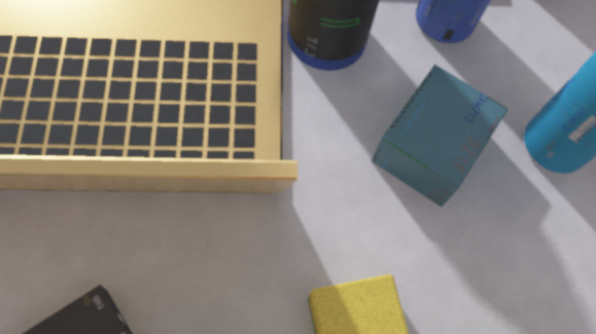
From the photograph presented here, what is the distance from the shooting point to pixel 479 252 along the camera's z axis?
42.7 cm

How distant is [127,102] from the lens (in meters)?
0.442

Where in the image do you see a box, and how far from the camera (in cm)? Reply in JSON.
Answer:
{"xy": [439, 135], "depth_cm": 41.2}

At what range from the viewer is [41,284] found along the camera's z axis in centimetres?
40.0

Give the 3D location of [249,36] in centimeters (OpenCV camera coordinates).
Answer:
(-3.9, -10.6, 47.1)

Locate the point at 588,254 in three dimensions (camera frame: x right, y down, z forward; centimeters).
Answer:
(21.4, 6.4, 43.2)

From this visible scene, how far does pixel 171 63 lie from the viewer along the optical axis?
1.496 ft

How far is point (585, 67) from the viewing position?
37.4 centimetres

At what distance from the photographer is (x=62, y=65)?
44.9 centimetres

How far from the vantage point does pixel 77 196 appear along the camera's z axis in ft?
1.392

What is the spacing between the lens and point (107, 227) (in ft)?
1.369
